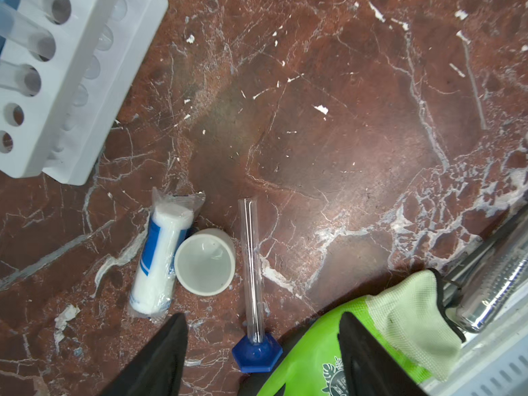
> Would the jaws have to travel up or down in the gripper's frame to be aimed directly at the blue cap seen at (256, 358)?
In the gripper frame, the vertical direction toward the blue cap seen at (256, 358) is down.
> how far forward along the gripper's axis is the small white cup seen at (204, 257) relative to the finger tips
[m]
About 0.08 m along the axis.
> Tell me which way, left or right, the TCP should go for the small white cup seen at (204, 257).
For the small white cup seen at (204, 257), it's left.
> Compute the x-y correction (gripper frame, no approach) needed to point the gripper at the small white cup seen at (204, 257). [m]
To line the gripper up with the small white cup seen at (204, 257) in its own frame, it should move 0.04 m left and 0.03 m down.
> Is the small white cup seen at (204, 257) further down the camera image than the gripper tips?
No.
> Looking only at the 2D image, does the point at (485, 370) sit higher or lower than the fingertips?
In the 2D image, the point at (485, 370) appears lower than the fingertips.
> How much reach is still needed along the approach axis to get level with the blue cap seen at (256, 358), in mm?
50 mm forward.
